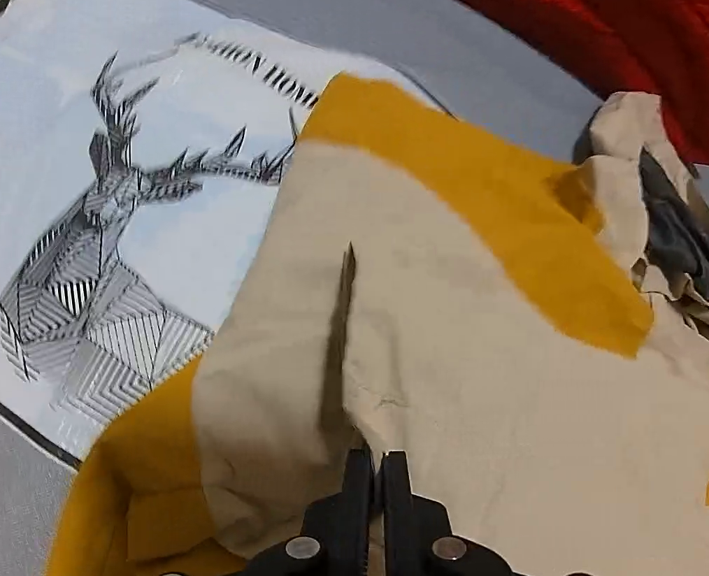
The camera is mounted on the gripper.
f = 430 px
| the surface at x=470, y=166 z-depth | 236 millimetres |
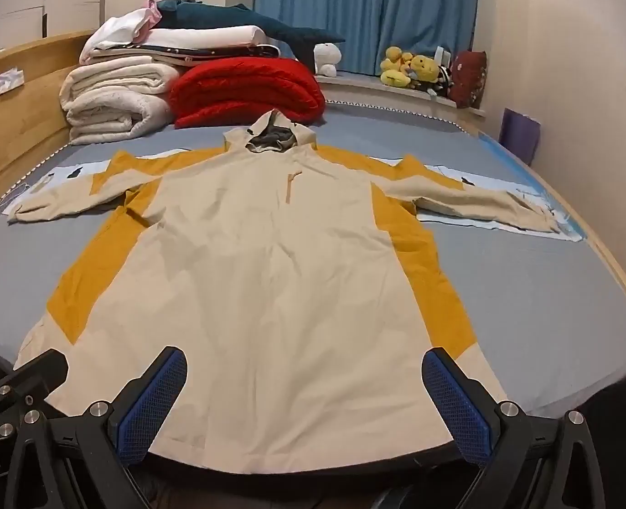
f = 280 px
| the surface at x=341, y=121 z-depth | 1072 millimetres |
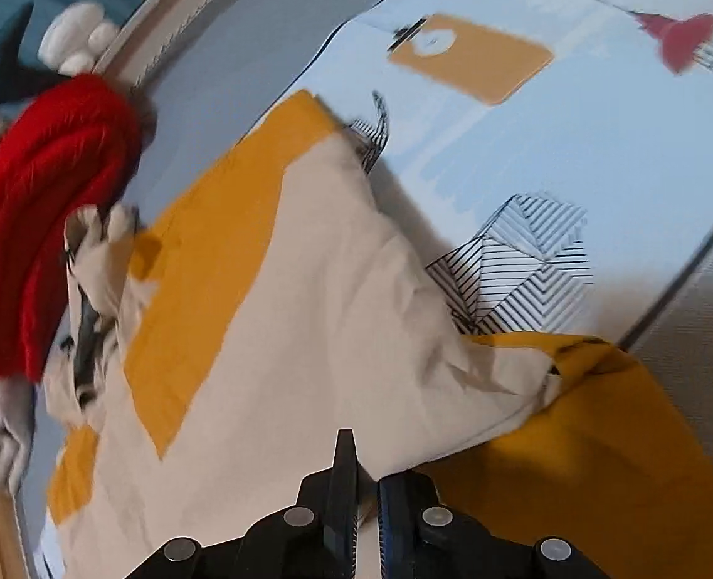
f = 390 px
| the surface at x=628, y=353 z-depth | 117 millimetres |
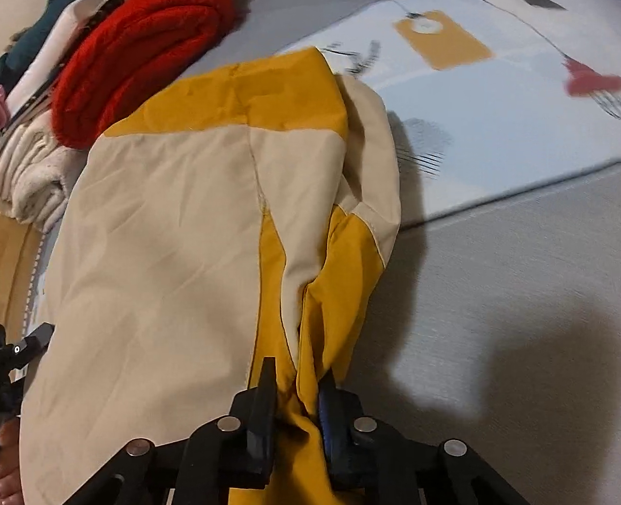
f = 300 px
| the surface at x=179, y=352 z-depth | 149 millimetres |
